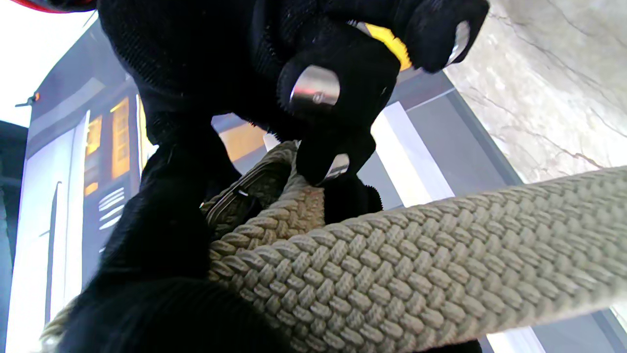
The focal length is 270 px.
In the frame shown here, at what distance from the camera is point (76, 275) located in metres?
0.59

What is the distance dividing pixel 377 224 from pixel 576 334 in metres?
0.42

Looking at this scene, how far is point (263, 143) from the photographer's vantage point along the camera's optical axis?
1.701 ft

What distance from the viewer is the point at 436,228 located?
0.06 m

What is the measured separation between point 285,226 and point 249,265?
0.02 m

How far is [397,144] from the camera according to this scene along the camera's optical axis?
0.43 m

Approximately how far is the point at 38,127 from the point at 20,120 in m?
1.33

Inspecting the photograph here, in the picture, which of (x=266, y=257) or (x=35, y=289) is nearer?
(x=266, y=257)

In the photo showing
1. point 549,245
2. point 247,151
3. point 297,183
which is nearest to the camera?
point 549,245

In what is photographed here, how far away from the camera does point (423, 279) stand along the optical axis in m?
0.06

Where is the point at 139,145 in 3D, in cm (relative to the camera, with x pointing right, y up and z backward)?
(-40.6, 9.8, -64.8)

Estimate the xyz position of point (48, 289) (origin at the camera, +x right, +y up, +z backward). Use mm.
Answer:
(-598, -241, -611)

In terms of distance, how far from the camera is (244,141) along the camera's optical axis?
1.759ft

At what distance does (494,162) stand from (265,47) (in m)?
0.40

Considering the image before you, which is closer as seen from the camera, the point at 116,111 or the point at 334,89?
the point at 334,89

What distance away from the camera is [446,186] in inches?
15.48

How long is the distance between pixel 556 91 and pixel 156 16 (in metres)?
0.29

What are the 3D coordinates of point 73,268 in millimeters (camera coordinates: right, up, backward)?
(-528, -188, -599)

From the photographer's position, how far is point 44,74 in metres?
1.00

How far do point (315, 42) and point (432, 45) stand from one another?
45mm

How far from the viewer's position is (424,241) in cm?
6.3

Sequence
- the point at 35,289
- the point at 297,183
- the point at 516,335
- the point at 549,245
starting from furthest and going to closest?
the point at 35,289, the point at 516,335, the point at 297,183, the point at 549,245

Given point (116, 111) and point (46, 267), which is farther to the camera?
point (116, 111)
